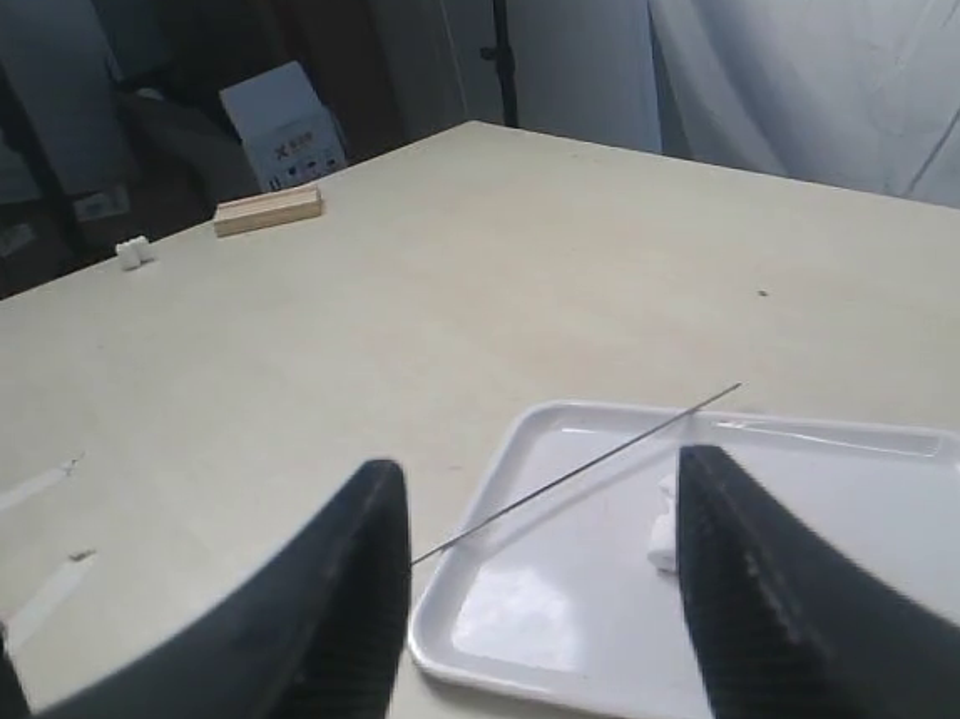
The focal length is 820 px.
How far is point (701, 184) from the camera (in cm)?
82.8
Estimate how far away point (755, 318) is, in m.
0.59
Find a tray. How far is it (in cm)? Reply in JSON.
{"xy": [917, 527], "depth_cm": 39.3}
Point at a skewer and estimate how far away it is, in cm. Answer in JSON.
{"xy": [602, 457], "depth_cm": 47.3}
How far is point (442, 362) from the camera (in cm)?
59.9
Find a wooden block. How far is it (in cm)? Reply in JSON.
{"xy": [270, 208], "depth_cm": 91.8}
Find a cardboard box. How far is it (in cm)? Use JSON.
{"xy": [276, 112], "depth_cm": 176.7}
